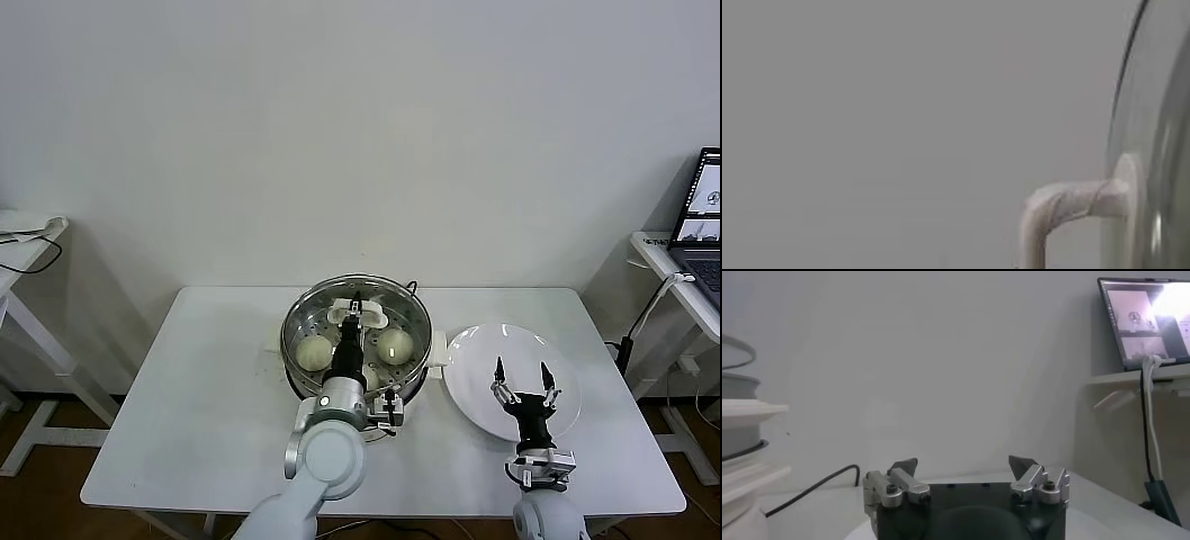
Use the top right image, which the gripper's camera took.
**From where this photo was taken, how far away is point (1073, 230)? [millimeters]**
484 millimeters.

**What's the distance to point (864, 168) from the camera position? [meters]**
0.497 meters.

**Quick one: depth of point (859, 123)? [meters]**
0.499 meters.

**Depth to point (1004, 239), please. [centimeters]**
48.9 centimeters.

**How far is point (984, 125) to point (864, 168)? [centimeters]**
12.3 centimeters.

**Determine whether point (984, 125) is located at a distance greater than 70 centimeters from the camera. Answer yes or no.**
No.

